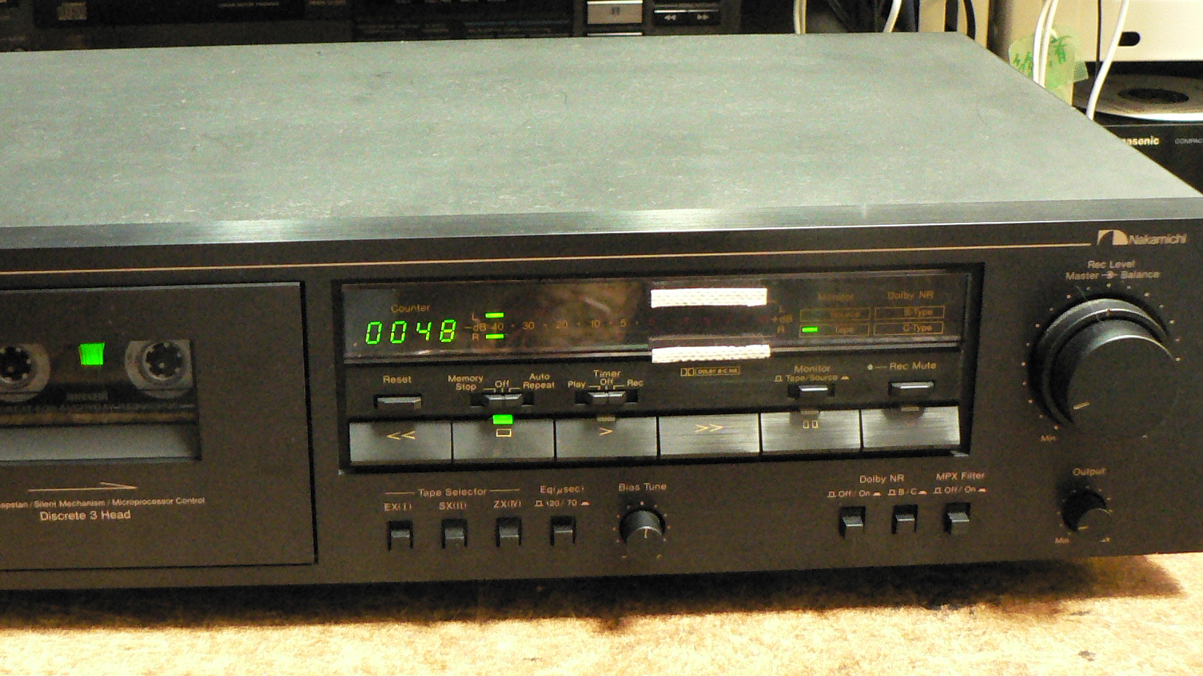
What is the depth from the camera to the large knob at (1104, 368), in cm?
48.6
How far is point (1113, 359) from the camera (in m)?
0.477
